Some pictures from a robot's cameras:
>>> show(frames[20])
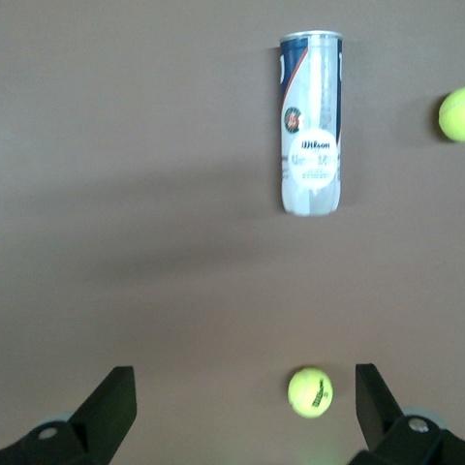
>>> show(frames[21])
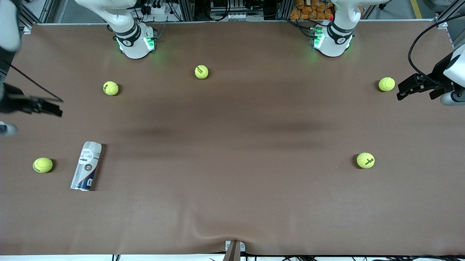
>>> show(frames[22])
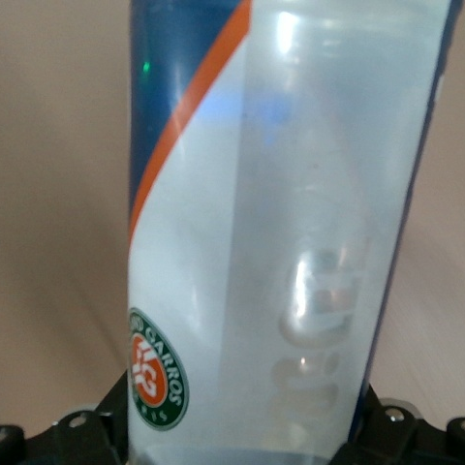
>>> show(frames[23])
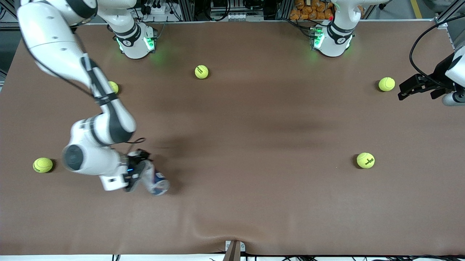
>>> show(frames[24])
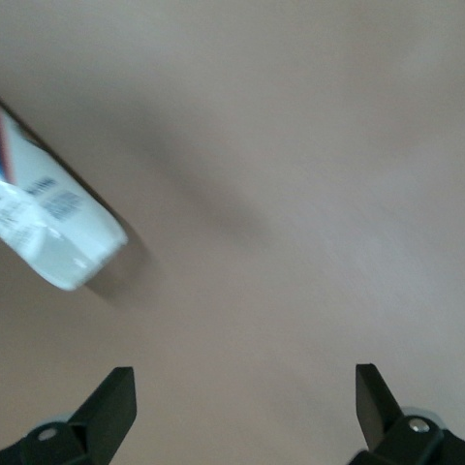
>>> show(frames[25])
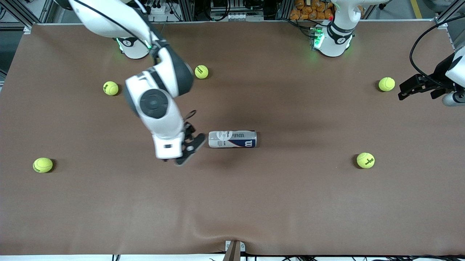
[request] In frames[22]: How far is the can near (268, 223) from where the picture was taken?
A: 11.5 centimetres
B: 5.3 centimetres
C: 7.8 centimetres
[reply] C: 7.8 centimetres
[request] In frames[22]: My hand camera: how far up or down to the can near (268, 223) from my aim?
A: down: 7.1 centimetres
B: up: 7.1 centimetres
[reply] B: up: 7.1 centimetres
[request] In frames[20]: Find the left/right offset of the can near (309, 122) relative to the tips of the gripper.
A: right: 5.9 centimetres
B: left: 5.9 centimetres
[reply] A: right: 5.9 centimetres
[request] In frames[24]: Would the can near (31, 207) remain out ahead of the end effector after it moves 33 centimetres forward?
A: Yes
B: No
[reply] B: No
